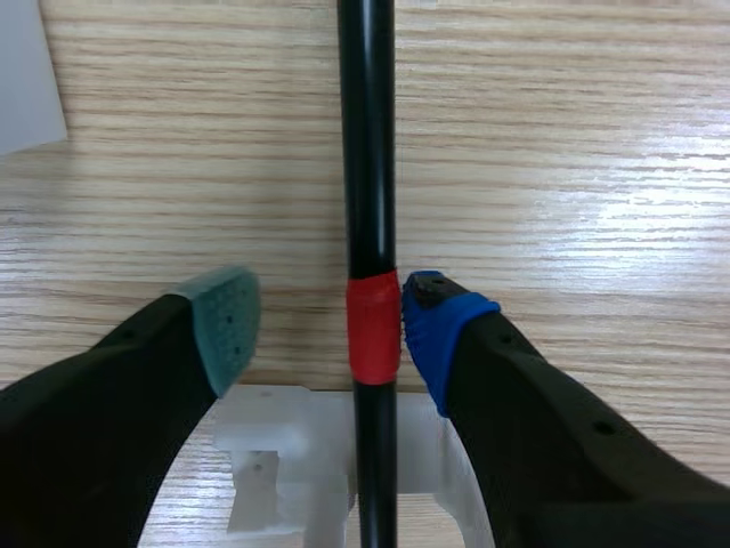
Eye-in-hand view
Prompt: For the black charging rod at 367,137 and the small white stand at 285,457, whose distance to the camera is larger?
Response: small white stand

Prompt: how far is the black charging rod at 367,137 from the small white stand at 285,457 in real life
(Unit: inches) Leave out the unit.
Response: 3.8

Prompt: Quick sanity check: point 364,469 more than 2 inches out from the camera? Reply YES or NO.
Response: YES

